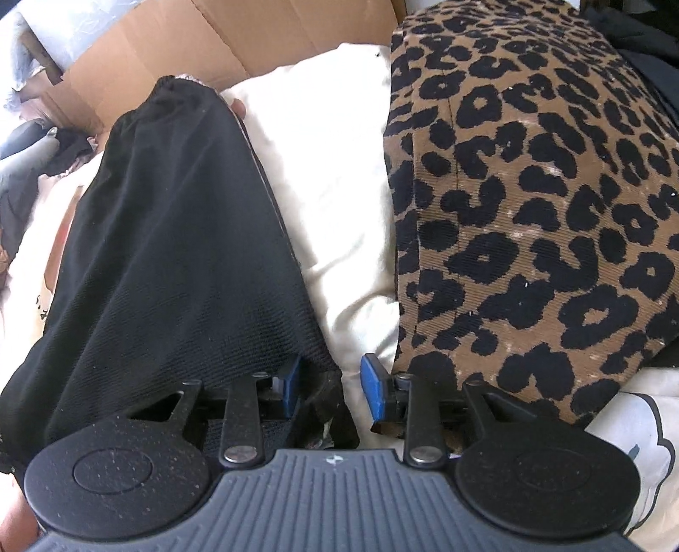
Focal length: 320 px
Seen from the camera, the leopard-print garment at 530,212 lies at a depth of 11.7cm.
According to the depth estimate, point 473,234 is 13.3cm from the camera.
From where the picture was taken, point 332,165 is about 22.8cm away.
